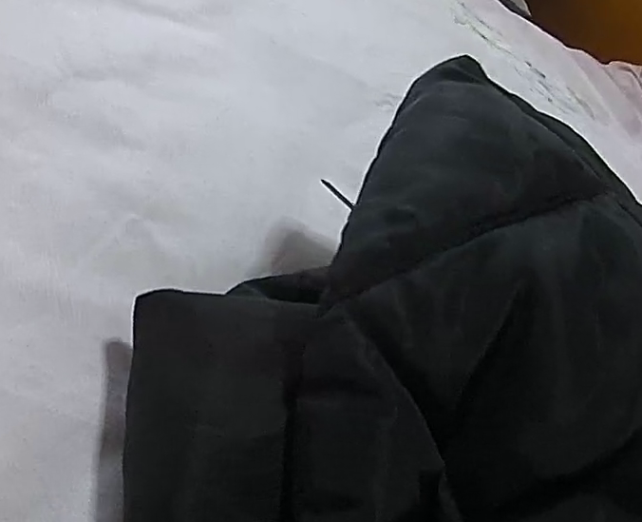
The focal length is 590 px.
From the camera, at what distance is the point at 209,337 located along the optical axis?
10.5cm

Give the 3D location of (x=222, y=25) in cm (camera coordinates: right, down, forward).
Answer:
(-4.4, -11.9, 27.4)

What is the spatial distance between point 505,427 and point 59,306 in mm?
100

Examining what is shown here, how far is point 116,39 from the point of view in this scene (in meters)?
0.214

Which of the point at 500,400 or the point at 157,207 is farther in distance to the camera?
the point at 157,207

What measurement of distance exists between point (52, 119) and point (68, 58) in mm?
38

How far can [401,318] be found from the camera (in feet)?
0.306

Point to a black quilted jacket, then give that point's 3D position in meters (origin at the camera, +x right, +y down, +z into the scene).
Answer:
[530, 353], at (0.036, 0.014, 0.095)

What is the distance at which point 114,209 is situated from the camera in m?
0.156

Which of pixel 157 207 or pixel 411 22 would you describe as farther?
pixel 411 22

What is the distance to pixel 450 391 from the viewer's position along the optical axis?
9.3cm

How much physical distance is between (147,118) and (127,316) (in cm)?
8.5

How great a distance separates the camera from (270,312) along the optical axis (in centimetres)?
11.0

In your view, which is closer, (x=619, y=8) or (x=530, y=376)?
(x=530, y=376)

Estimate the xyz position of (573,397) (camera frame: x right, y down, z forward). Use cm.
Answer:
(4.5, 2.2, 9.4)

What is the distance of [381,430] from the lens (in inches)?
3.56

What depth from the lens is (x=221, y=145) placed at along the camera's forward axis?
205 mm

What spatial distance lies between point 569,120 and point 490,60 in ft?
0.460
